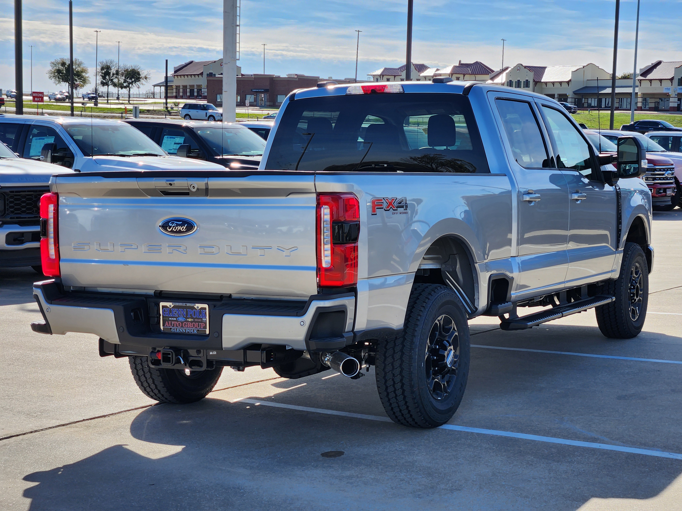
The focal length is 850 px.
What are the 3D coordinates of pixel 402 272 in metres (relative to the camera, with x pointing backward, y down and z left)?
(-4.79, 0.10, -0.35)

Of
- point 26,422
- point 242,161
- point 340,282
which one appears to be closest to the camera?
point 340,282

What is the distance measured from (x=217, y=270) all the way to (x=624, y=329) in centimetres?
483

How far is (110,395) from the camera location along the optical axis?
604cm

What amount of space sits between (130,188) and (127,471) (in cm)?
154

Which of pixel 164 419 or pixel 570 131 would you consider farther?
pixel 570 131

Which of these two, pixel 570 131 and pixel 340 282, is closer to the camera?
pixel 340 282

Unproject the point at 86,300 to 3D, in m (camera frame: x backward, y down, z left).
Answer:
(-4.88, 0.26, 1.46)

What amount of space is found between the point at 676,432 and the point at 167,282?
10.5 feet

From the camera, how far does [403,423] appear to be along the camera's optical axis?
5145 mm

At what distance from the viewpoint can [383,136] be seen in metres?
6.23

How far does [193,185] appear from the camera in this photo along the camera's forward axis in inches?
179

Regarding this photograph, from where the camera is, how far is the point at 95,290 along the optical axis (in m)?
4.99

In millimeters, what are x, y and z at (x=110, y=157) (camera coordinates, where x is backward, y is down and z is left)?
(-12547, -1450, 3407)

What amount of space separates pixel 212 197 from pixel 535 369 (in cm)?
349

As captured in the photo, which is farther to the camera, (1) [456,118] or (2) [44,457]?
(1) [456,118]

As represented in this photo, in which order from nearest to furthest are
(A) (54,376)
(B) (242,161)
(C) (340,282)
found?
(C) (340,282)
(A) (54,376)
(B) (242,161)

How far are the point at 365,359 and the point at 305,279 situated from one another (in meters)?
0.97

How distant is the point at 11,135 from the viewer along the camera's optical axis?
42.9ft

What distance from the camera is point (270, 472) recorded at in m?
4.50

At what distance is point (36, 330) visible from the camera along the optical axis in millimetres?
5109

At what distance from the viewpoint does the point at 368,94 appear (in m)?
6.36

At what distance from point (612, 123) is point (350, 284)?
3491 centimetres
